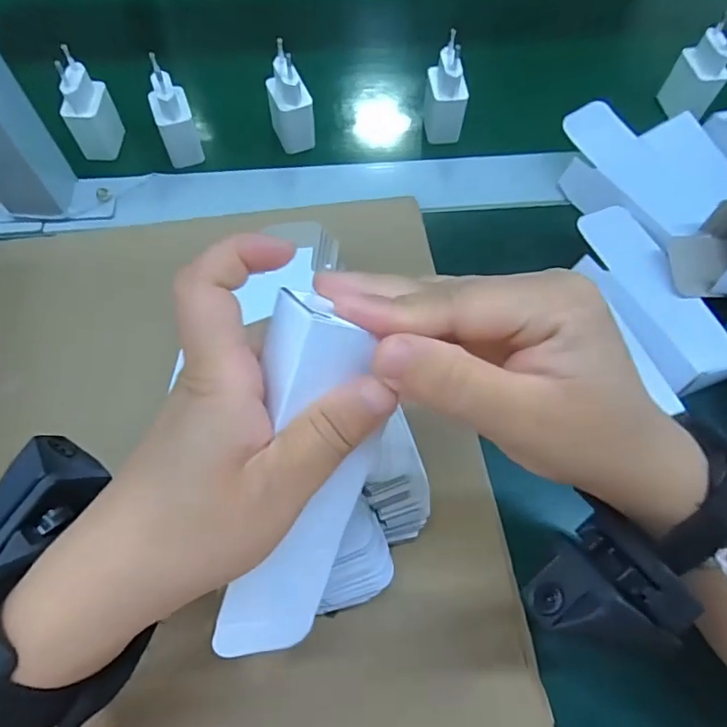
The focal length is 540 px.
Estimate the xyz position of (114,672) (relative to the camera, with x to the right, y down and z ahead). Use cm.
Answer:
(-8.3, 10.3, 18.1)

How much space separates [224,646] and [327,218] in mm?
298

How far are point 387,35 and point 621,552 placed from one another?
110.4 cm

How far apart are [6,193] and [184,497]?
335 millimetres

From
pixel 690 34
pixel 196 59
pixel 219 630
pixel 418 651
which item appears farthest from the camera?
pixel 690 34

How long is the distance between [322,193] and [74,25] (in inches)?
19.30

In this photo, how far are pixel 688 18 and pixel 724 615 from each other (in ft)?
7.750

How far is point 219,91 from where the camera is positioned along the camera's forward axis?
84.9cm

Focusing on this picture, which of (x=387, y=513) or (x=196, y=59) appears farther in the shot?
(x=196, y=59)

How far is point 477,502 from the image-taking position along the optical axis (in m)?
0.325

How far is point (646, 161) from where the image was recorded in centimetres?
40.0

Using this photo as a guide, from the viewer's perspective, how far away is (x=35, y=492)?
195mm

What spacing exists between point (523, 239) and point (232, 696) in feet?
1.115

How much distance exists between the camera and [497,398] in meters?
0.161

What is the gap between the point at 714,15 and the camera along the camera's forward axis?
6.153ft

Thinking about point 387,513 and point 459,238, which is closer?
point 387,513

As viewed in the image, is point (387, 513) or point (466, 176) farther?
point (466, 176)

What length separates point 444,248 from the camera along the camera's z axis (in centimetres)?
39.9

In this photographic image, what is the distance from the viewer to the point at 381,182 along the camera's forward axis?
1.399 ft

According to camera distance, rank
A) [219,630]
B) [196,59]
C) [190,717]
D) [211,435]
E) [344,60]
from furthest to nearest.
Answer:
[344,60]
[196,59]
[190,717]
[219,630]
[211,435]

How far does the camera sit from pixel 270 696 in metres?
0.289

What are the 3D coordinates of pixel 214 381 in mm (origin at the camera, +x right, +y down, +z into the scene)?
(-45, 5, 163)

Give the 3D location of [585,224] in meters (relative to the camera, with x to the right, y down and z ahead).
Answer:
(0.156, -0.098, 0.384)
